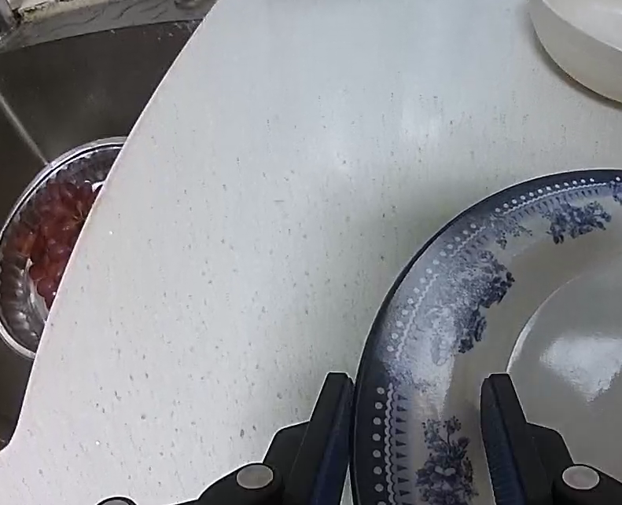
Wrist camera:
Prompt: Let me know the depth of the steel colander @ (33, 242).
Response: 453 millimeters

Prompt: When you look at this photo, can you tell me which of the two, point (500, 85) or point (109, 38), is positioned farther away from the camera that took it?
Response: point (109, 38)

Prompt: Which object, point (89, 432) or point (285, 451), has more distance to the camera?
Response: point (89, 432)

